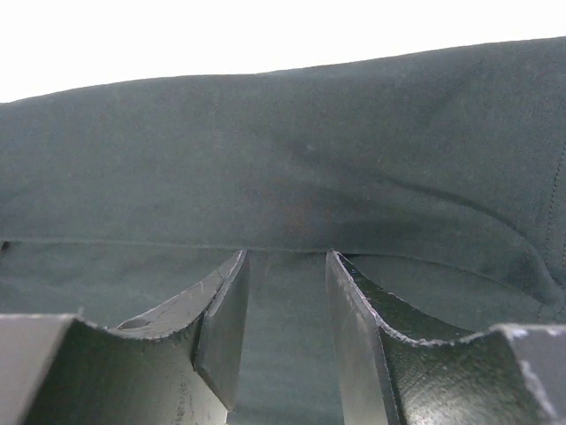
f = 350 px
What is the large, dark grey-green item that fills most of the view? It is a piece of cloth, possibly a garment.
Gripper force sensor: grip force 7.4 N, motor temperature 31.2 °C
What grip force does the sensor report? The sensor reports a grip force of 7.4 N.
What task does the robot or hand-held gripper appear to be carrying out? It appears to be handling a piece of fabric, possibly in order to fold or arrange it.
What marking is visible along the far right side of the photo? A line of stitching runs along the far right side.
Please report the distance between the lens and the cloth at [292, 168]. roughly 17.6 cm
